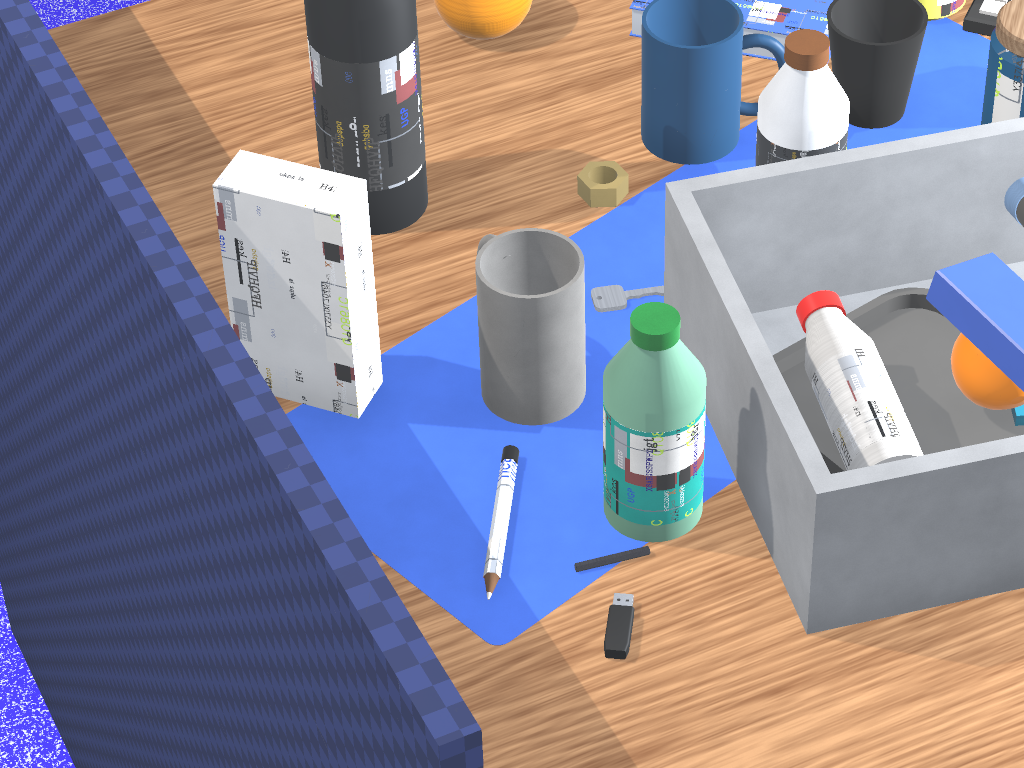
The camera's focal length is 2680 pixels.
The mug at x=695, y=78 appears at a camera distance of 1.91 m.
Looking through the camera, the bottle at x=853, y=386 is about 1.68 m away.
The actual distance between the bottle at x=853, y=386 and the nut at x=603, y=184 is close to 0.32 m.
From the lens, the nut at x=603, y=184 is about 1.92 m away.
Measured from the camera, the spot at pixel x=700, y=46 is 1.90 m away.
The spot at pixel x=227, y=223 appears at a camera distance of 1.70 m.
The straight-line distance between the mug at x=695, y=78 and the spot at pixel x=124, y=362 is 0.56 m.
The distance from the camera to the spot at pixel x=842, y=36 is 1.94 m.
